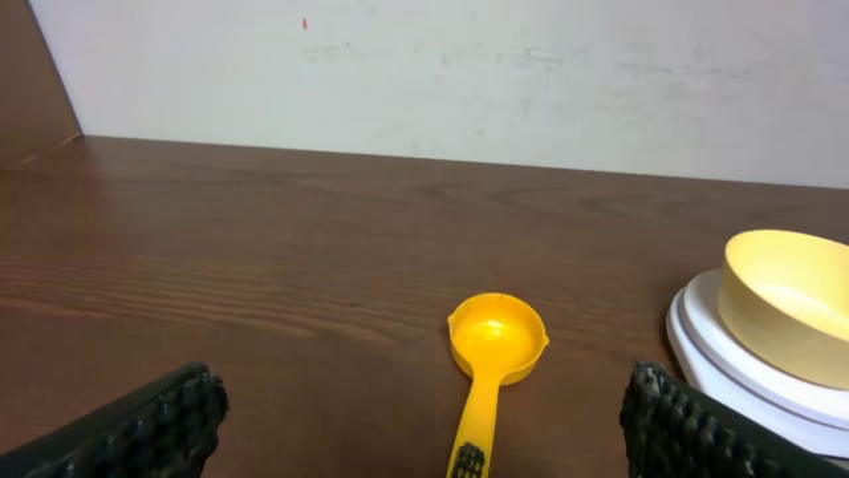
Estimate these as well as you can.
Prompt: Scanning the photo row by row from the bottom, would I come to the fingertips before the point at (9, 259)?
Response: Yes.

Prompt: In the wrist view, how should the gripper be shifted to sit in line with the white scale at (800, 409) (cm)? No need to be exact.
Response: Right by 22cm, down by 13cm.

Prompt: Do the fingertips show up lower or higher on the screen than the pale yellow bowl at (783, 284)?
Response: Lower.

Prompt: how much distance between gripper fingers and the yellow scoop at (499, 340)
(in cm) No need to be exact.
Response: About 23cm.

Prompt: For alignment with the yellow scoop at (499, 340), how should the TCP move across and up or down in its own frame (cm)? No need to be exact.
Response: Right by 5cm, down by 13cm.

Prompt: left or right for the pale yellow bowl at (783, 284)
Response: Right.

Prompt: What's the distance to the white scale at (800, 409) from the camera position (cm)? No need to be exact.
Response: About 25cm.

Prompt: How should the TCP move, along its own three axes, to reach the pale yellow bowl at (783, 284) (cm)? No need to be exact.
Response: Right by 26cm, down by 10cm, forward by 20cm.

